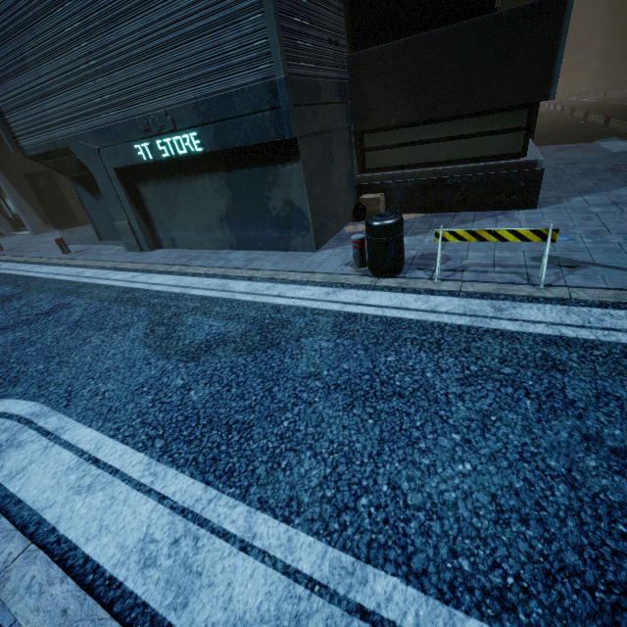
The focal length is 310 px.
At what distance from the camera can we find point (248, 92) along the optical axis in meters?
5.30

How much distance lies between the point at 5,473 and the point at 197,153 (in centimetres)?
591

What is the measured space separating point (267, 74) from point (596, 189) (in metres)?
7.73

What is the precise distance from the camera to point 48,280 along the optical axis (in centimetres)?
813

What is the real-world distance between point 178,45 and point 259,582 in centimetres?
745

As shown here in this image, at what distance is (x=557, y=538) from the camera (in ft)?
6.15

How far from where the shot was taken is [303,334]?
4.16 m

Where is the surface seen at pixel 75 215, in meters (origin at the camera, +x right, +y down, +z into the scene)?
(-12.05, -5.00, 15.91)

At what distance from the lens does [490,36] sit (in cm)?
580

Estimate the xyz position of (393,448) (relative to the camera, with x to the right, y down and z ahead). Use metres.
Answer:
(0.65, 1.09, 2.54)

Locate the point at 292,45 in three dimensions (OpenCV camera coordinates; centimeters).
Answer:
(-35, -439, 514)

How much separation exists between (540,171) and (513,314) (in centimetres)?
453

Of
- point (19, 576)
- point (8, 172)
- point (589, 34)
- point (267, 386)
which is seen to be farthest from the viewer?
point (589, 34)

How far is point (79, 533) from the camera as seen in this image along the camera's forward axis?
93.7 inches

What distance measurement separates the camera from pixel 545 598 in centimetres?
166

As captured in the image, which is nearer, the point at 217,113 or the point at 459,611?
the point at 459,611

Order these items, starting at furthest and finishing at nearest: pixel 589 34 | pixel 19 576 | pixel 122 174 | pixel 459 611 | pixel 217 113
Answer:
1. pixel 589 34
2. pixel 122 174
3. pixel 217 113
4. pixel 19 576
5. pixel 459 611

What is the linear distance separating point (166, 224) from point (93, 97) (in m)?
2.92

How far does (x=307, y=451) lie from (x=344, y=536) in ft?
2.33

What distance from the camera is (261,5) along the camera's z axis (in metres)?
4.57

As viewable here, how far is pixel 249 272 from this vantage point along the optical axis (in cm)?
632

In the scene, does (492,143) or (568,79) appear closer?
(492,143)

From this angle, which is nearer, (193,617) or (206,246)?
(193,617)
